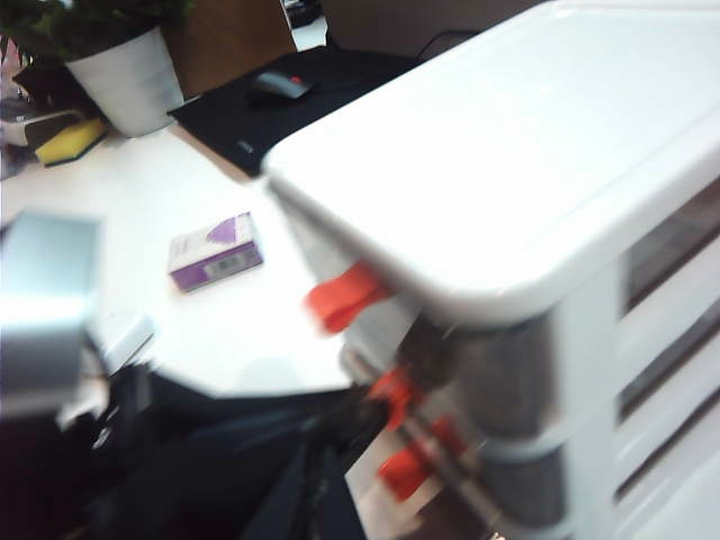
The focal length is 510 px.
By what amount is the surface at (620, 93) deeper than the surface at (656, 200) (inches)? Tell me briefly.
It's 1.6 inches deeper.
Am I right that the surface at (527, 218) is closer to the camera than the surface at (222, 39), or not?
yes
Between the surface at (566, 132) and the surface at (639, 469), which is nearer the lens? Tell me briefly.
That would be the surface at (566, 132).
The surface at (381, 313) — depth (inches)? Tell me briefly.
I'd estimate 6.9 inches.
